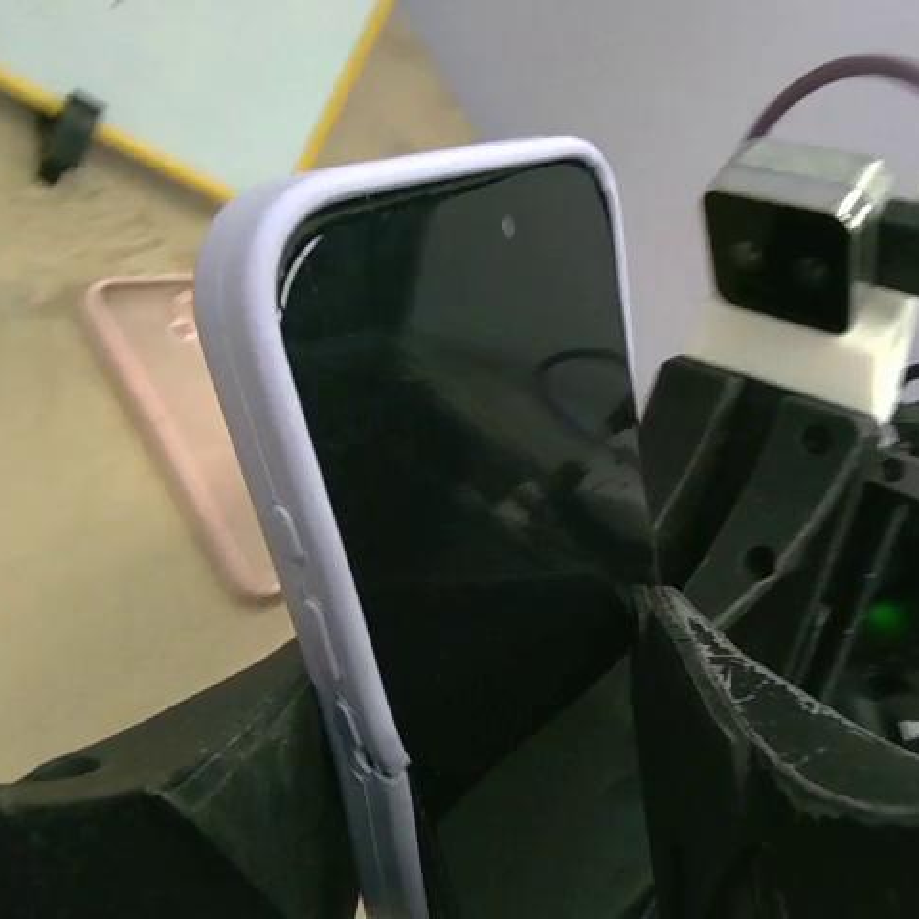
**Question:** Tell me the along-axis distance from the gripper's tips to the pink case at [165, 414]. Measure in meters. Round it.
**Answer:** 0.17 meters

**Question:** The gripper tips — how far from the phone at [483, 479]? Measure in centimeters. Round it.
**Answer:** 4 centimeters

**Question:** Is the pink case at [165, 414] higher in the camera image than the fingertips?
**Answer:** Yes

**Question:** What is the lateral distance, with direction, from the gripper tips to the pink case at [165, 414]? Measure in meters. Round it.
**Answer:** Left: 0.16 meters

